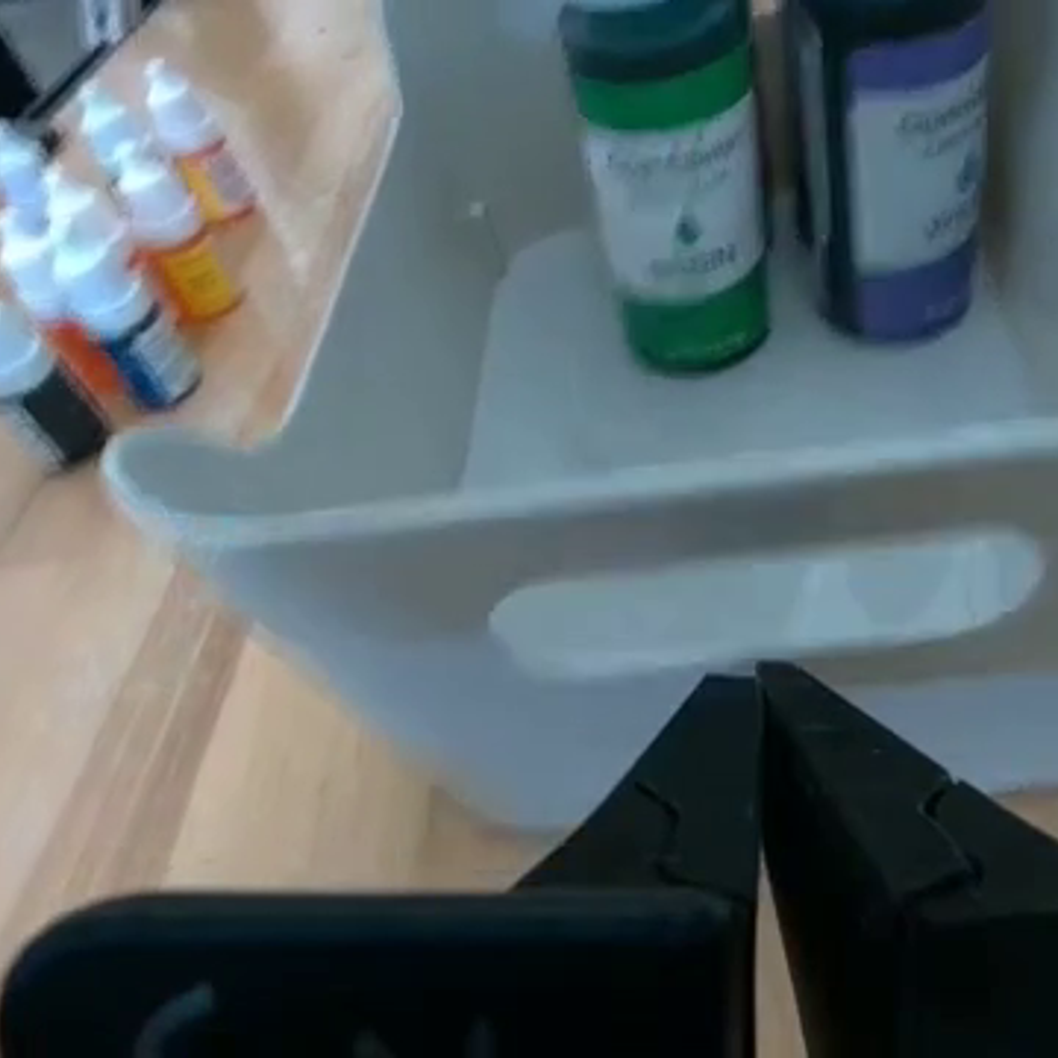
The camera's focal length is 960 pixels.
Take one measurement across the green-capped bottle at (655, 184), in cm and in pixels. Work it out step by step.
Physical size ≈ 3.4 cm
Opposite edges: (594, 191), (758, 175)
Size in pixels = √((758 − 594)² + (191 − 175)²) = 165 px
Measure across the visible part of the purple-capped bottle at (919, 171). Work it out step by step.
Physical size ≈ 3.6 cm
Opposite edges: (803, 171), (983, 171)
Size in pixels = 983 − 803 = 180 px
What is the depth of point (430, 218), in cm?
21.8
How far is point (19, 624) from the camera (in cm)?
20.6
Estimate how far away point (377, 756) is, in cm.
16.8
